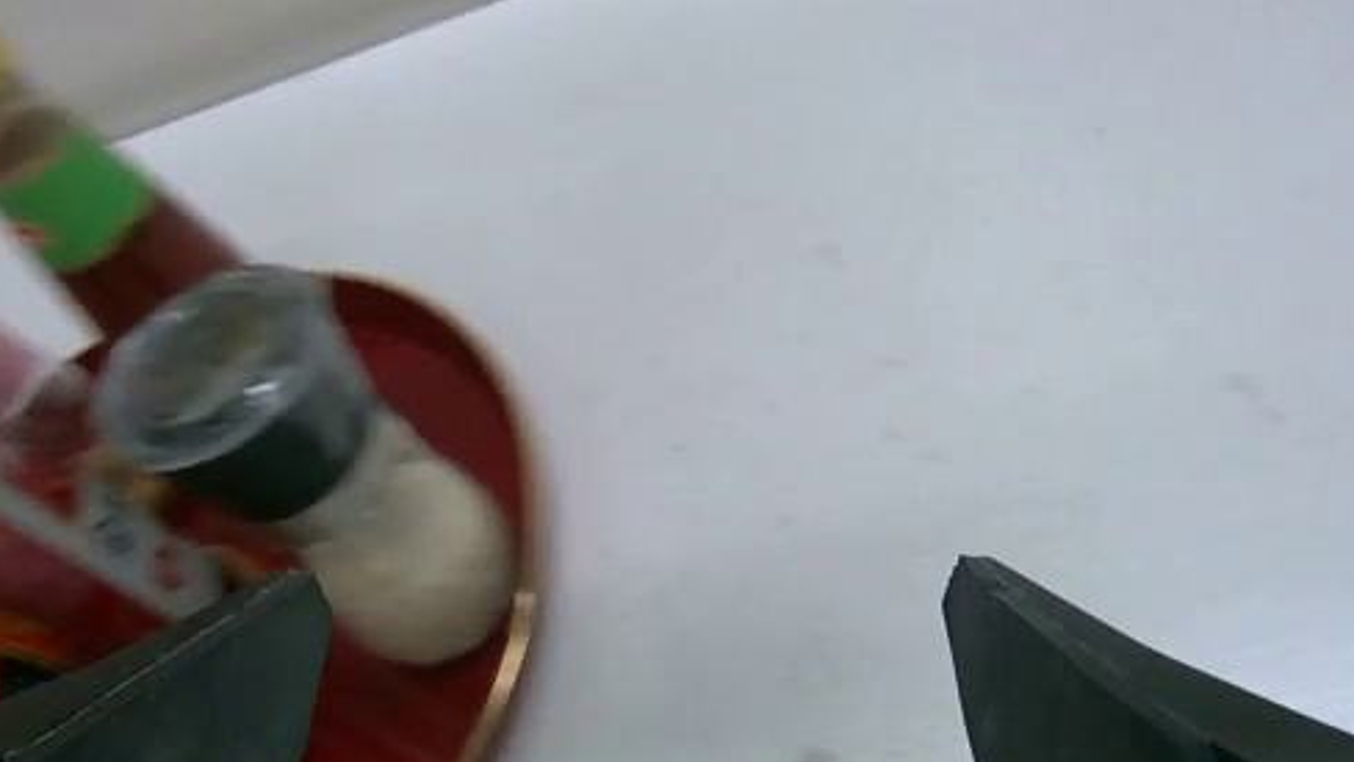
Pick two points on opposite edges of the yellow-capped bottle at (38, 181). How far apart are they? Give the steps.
Actual size ≈ 3.2 cm
Edge pixels: (4, 215), (89, 131)
Apparent size = √((89 - 4)² + (215 - 131)²) = 120 px
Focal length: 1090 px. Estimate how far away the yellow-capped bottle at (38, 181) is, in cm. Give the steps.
Depth = focal length · actual size / apparent size = 1090 · 3.2 / 120 = 29.1 cm
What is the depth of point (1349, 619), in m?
0.28
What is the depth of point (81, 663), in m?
0.32
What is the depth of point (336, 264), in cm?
48.9
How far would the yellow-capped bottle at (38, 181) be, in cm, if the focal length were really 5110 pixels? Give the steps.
Depth = focal length · actual size / apparent size = 5110 · 3.2 / 120 = 136.3 cm
